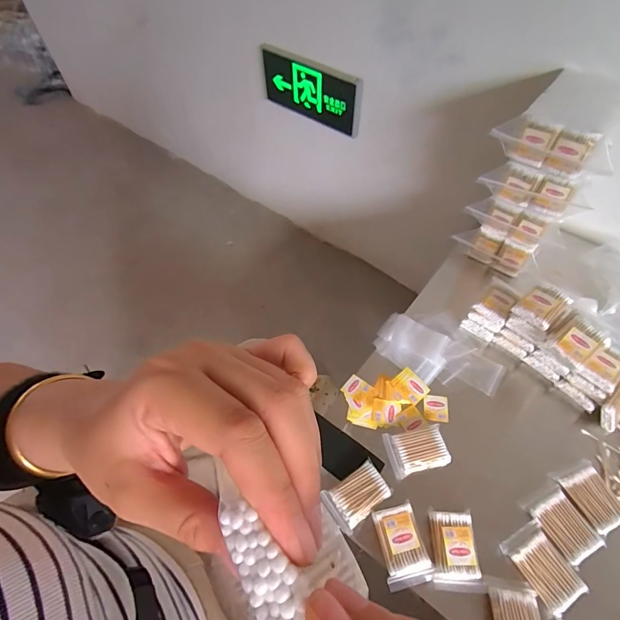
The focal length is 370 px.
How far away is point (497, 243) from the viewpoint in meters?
0.719

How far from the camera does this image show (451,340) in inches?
26.30

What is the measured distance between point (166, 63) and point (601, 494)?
1.627 m

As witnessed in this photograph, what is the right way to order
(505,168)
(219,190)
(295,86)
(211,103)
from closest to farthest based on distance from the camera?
(505,168) < (295,86) < (211,103) < (219,190)

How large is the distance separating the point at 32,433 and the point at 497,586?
531 millimetres

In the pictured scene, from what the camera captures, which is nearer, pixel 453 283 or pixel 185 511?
pixel 185 511

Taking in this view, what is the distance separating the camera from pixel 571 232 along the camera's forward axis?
0.773 meters

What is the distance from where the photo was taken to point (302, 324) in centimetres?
129.8

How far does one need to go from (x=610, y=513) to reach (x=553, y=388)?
19.2cm

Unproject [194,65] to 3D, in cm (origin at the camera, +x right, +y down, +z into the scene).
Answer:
(-38.6, -82.3, 126.9)

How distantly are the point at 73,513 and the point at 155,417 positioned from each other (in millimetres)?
160

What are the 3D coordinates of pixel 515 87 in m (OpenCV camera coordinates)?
(0.422, -0.456, 0.753)

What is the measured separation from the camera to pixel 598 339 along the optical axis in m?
0.524

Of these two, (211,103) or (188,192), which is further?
(188,192)

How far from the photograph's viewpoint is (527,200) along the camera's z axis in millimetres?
632

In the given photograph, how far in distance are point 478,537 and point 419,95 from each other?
0.909 meters

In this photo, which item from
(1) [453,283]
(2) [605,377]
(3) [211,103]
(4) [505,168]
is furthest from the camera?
(3) [211,103]

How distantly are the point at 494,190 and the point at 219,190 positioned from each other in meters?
1.219

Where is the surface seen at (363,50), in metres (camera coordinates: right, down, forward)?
(0.145, -0.699, 1.002)

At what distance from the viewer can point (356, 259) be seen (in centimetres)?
135.0

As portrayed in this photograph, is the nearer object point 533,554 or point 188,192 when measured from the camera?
point 533,554

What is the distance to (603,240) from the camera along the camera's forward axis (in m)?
0.737

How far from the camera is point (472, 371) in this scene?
2.067ft
